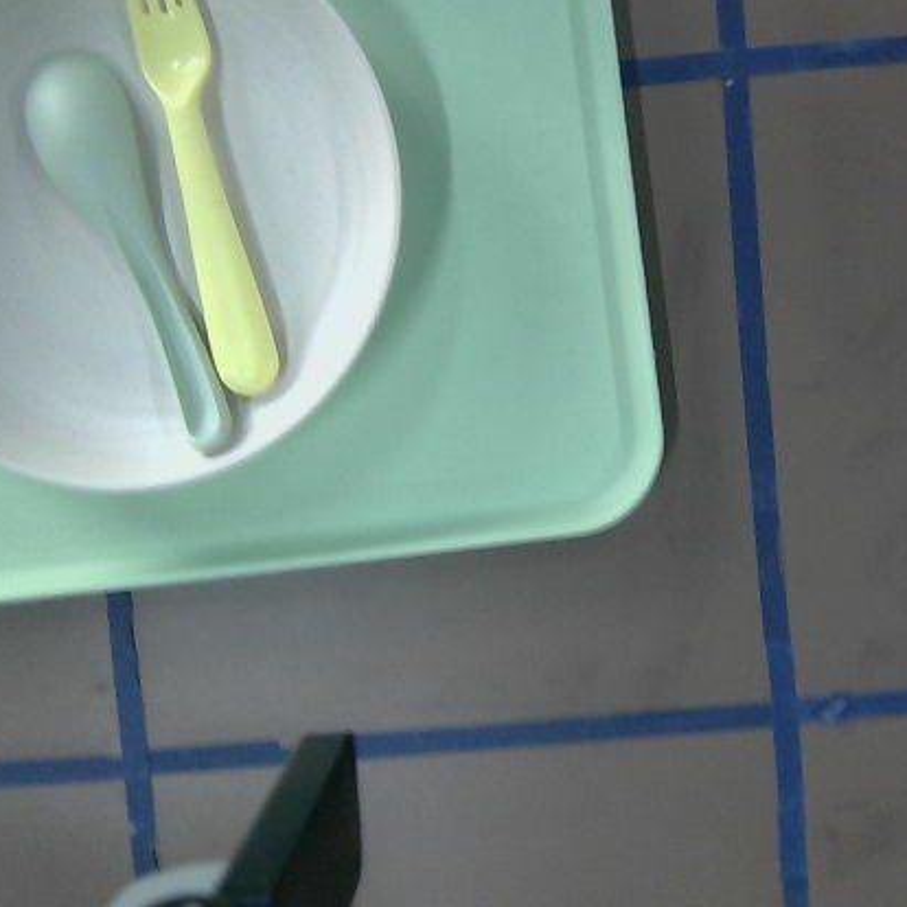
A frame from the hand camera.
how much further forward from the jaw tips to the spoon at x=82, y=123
The spoon at x=82, y=123 is 201 millimeters ahead.
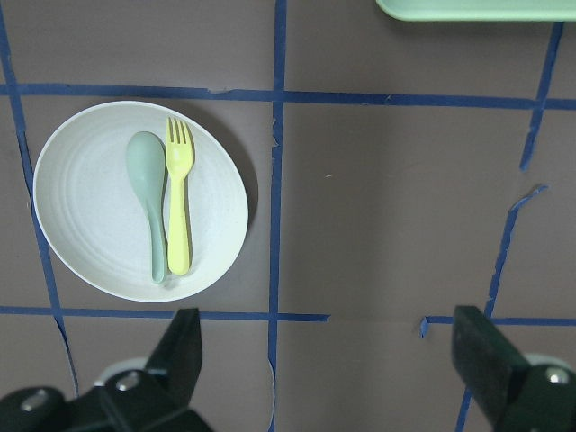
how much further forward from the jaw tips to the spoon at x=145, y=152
The spoon at x=145, y=152 is 241 millimeters ahead.
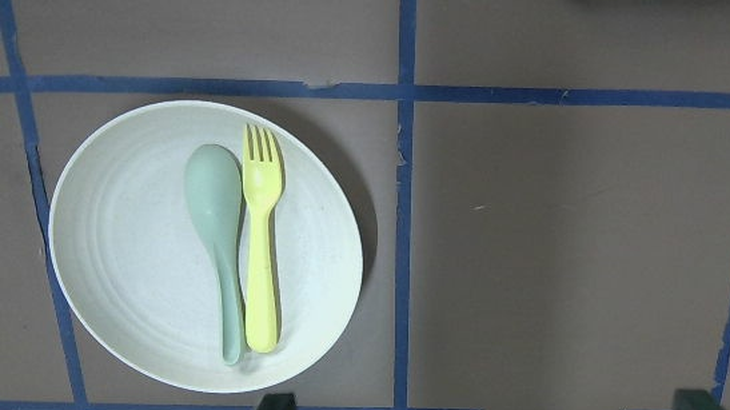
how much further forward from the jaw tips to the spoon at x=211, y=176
The spoon at x=211, y=176 is 246 millimeters ahead.
